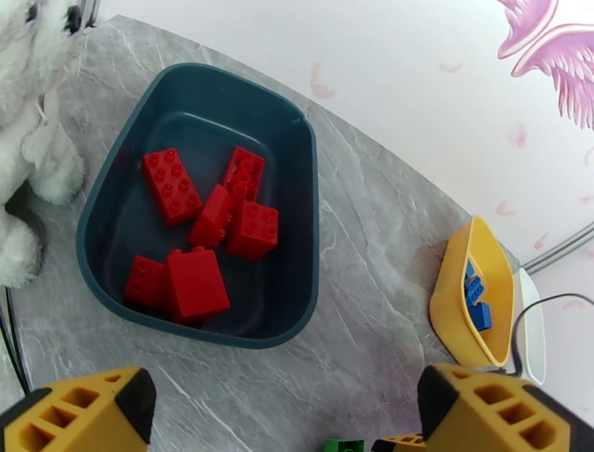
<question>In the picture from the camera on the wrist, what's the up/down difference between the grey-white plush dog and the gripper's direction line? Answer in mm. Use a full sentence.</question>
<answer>On the wrist cam picture, the grey-white plush dog is away from where the fingers aim, vertically, by 75 millimeters up.</answer>
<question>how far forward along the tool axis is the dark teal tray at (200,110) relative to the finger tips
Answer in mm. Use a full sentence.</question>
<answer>Moving straight along its axis, the tool tip reaches the level of the dark teal tray at (200,110) after 271 millimeters.</answer>
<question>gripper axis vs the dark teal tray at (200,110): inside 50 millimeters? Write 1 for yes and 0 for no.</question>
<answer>0</answer>
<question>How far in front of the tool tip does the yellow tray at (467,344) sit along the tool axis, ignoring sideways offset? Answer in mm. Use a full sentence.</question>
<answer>Along where the gripper points, the separation between its tips and the yellow tray at (467,344) is 165 millimeters.</answer>
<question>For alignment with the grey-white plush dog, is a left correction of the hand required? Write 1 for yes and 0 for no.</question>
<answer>1</answer>
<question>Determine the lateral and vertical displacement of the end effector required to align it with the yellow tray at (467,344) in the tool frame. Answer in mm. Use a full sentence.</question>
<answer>The in-plane displacement from the gripper axis to the yellow tray at (467,344) amounts to 225 millimeters right and 190 millimeters down.</answer>
